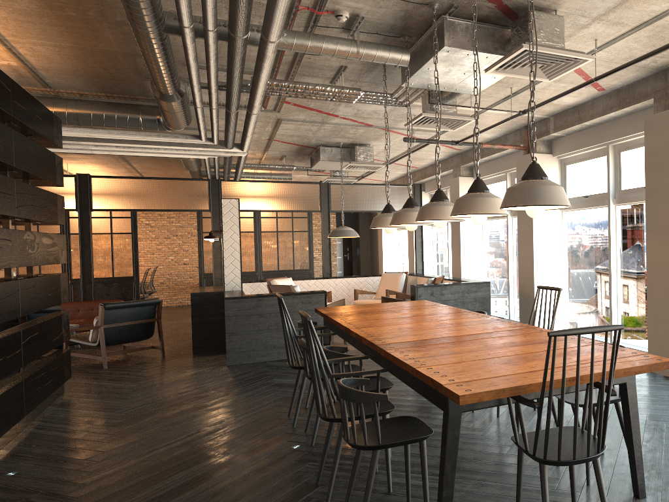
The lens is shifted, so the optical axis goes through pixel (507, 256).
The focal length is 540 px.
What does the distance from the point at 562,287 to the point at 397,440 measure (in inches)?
224

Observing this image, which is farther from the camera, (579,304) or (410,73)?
(579,304)

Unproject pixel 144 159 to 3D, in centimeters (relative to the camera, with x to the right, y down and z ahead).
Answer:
(-664, -178, 996)

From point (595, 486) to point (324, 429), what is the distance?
2.19 meters

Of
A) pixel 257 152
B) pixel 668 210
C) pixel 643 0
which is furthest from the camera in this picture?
pixel 257 152

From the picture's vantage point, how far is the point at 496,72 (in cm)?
424

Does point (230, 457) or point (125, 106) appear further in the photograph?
point (125, 106)

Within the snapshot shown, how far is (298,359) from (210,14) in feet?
8.08

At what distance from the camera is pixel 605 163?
7178mm

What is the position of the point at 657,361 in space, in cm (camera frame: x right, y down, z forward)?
(74, 51, 265)

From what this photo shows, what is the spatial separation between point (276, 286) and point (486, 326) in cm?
464

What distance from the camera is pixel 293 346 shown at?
166 inches

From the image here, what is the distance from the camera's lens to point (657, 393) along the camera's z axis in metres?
4.89

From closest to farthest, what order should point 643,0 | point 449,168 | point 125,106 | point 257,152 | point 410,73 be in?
point 643,0 → point 410,73 → point 125,106 → point 257,152 → point 449,168

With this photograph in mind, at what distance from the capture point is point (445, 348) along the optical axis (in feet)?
10.3

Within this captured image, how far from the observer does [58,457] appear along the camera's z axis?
3.72 m

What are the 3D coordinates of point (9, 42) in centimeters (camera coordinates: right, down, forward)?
(-401, -172, 438)

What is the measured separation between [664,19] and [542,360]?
9.85 feet

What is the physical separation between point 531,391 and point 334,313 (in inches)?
123

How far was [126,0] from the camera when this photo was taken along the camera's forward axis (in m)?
3.05

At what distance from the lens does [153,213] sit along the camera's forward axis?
1371cm

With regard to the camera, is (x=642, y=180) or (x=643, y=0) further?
(x=642, y=180)

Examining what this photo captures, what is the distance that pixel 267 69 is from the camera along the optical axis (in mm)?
3985
